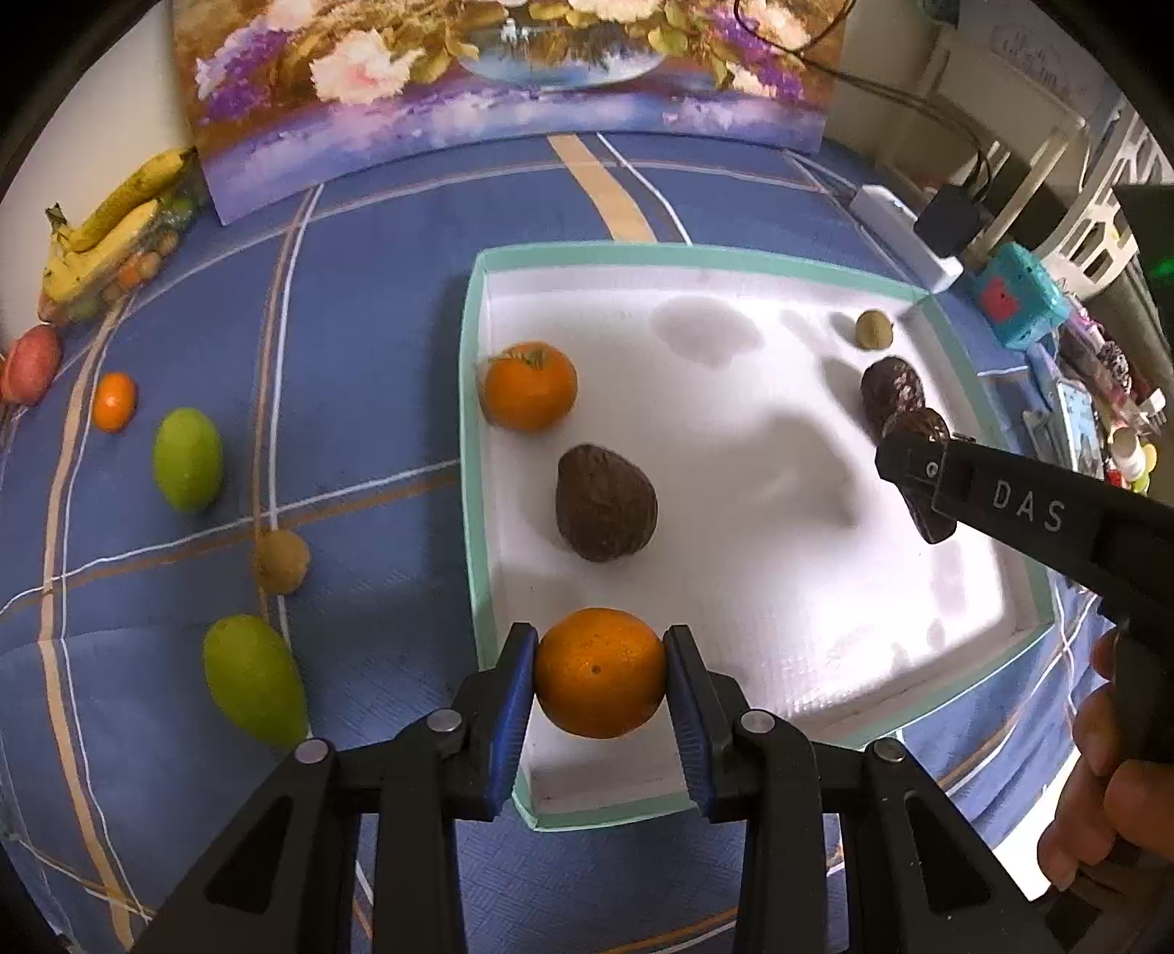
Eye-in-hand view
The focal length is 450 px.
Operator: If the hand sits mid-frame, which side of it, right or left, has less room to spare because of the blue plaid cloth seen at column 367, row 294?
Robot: Left.
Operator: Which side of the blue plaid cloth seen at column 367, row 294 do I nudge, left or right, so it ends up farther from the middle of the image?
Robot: Right.
